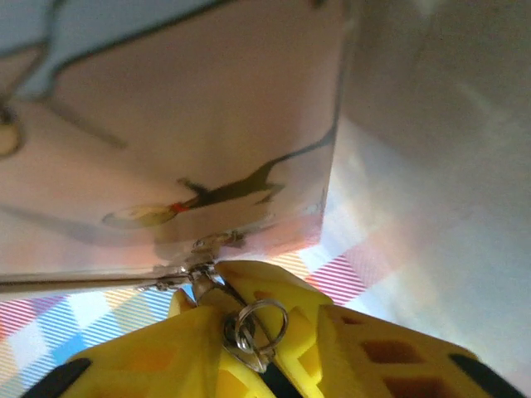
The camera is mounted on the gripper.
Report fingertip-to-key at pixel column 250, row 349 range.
1.1 centimetres
